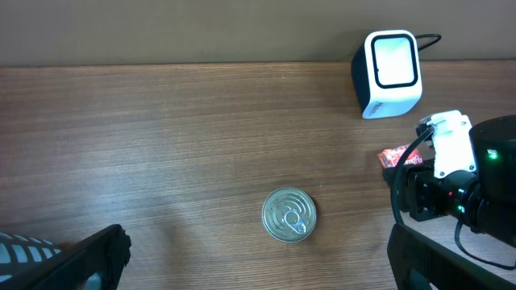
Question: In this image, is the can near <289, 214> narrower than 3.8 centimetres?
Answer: no

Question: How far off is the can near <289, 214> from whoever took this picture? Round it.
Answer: about 36 centimetres

